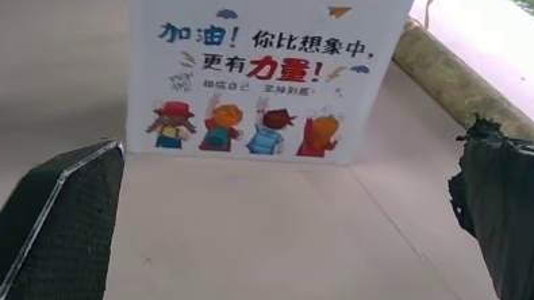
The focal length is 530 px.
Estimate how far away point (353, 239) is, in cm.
35.4
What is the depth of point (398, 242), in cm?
35.8
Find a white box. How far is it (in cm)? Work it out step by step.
Pixel: (268, 26)
Edge pixels: (132, 26), (396, 40)
Apparent span = √((396 − 132)² + (40 − 26)²) = 264 px
True span ≈ 16.7 cm
Depth = focal length × true span / apparent span = 530 × 16.7 / 264 = 33.5 cm
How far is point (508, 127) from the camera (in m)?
0.411
